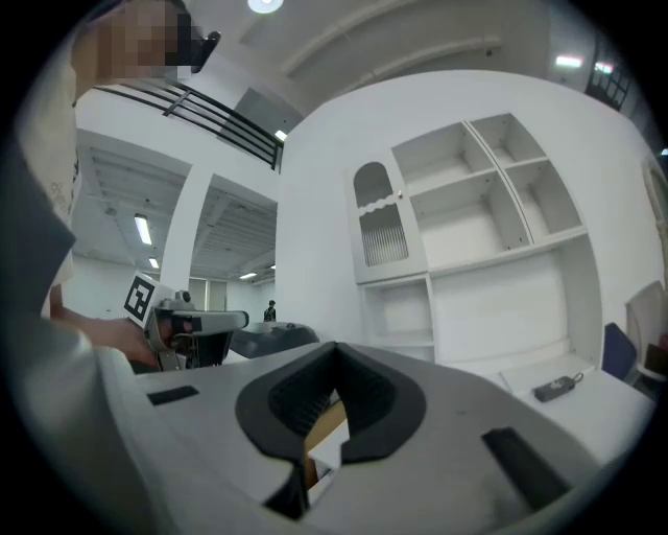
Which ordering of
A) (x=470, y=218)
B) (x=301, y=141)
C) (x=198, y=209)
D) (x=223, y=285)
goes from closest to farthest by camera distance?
(x=470, y=218), (x=198, y=209), (x=301, y=141), (x=223, y=285)

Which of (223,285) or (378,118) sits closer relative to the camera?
(378,118)

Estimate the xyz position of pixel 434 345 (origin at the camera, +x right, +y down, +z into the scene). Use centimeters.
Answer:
(34.9, 29.0, 46.5)

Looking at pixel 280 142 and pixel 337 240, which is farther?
pixel 280 142

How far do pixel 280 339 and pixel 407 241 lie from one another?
2.212 ft

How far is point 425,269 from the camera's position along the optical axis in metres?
0.517

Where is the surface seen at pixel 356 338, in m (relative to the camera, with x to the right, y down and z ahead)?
(0.124, 0.454, 0.898)

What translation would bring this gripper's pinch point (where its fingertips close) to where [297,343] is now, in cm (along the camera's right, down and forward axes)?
(-17.4, 33.0, 58.7)

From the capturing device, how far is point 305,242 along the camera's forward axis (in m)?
1.312

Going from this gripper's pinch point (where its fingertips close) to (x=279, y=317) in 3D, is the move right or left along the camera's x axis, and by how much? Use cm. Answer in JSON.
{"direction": "left", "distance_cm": 52.5}

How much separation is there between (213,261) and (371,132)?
510.7cm

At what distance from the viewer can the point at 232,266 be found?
4794 millimetres

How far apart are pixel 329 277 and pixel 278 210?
1.111 meters

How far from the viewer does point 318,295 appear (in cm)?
113.0

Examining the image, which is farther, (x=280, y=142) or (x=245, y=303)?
(x=245, y=303)

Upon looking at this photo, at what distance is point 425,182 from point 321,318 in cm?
110.0

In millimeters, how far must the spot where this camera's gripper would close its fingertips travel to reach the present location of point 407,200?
650

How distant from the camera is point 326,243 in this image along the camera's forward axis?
1165mm

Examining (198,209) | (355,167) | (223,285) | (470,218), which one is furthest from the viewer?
(223,285)

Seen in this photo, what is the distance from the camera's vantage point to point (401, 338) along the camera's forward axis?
23.70 inches

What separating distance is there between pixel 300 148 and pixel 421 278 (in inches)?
80.32

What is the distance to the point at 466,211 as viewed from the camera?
25.24 inches

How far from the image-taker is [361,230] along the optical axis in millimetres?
703

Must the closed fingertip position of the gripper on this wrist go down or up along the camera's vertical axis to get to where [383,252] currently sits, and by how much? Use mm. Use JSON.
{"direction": "up", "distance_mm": 97}

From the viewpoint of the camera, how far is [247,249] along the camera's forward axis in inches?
140.75

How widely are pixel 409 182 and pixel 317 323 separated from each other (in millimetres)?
1121

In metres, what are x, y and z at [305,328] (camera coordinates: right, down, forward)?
(-0.161, 0.343, 0.782)
